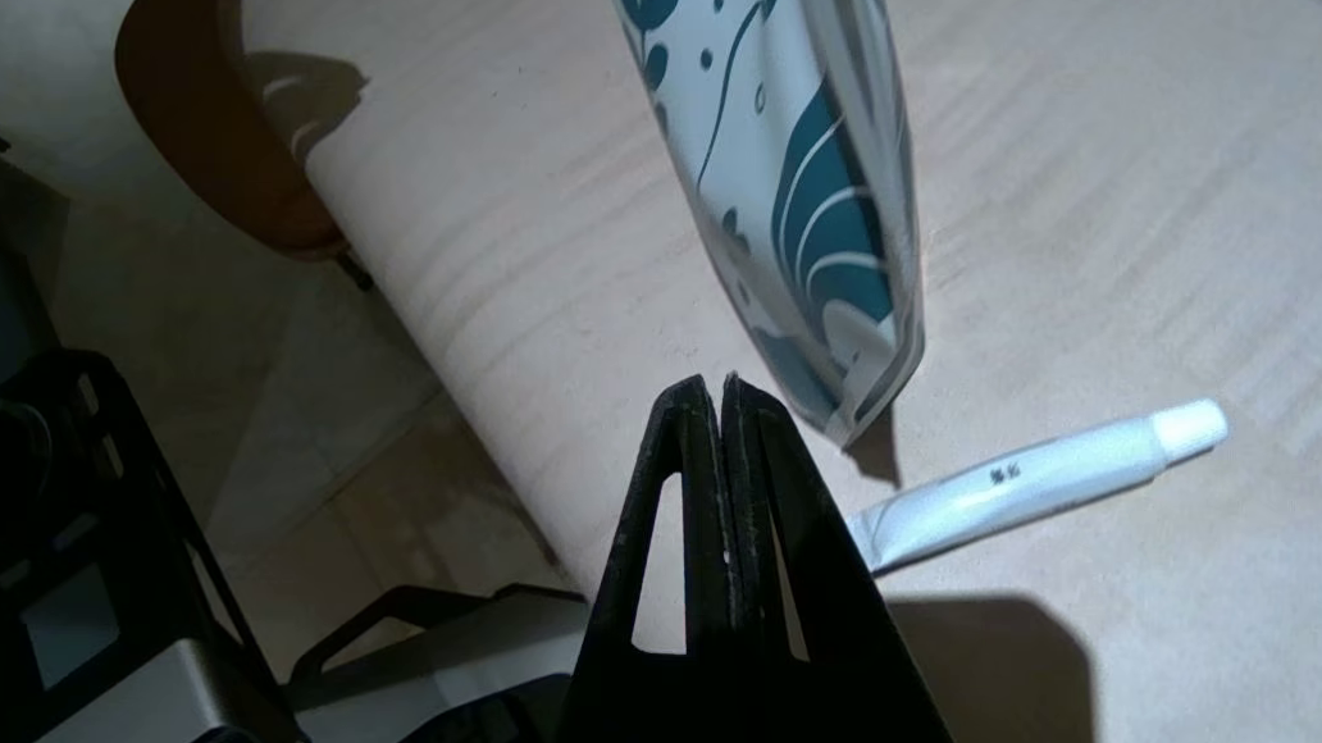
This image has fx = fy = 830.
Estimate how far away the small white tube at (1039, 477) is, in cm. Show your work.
Actual size ≈ 1.3 cm
Edges: (1029, 447), (1052, 514)
Apparent size = √((1052 - 1029)² + (514 - 447)²) = 71 px
Distance from the camera = focal length × actual size / apparent size = 830 × 1.3 / 71 = 15.2 cm
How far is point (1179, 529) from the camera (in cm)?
15.6
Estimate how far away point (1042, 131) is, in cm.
18.6
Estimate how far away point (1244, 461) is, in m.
0.156
